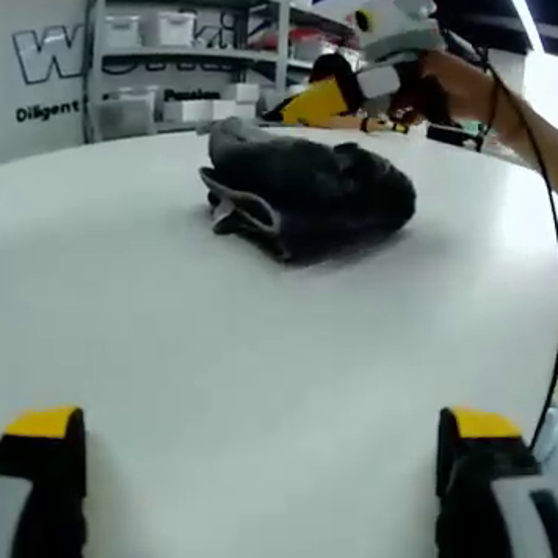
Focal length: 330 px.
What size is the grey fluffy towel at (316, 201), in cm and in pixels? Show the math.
True span ~ 21.1 cm
Edge pixels: (201, 177), (407, 221)
Apparent span = sqrt((407 - 201)**2 + (221 - 177)**2) = 211 px
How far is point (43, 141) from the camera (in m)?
1.957
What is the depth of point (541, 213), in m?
0.504
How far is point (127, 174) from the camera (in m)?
0.510
